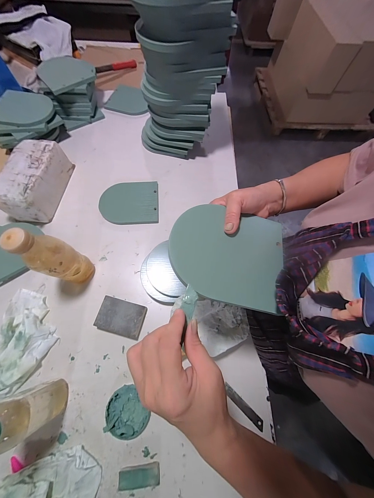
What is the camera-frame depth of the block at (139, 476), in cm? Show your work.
Edge pixels: (118, 480), (159, 473)
Physical size across the line of sight ≈ 7.2 cm
Apparent size = √((159 − 118)² + (480 − 473)²) = 42 px
Focal length ≈ 180 px
Distance = focal length × physical size ÷ apparent size = 180 × 7.2 ÷ 42 = 30.9 cm
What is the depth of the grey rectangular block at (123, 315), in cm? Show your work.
Edge pixels: (98, 311), (142, 325)
Physical size across the line of sight ≈ 10.5 cm
Apparent size = √((142 − 98)² + (325 − 311)²) = 46 px
Distance = focal length × physical size ÷ apparent size = 180 × 10.5 ÷ 46 = 41.1 cm
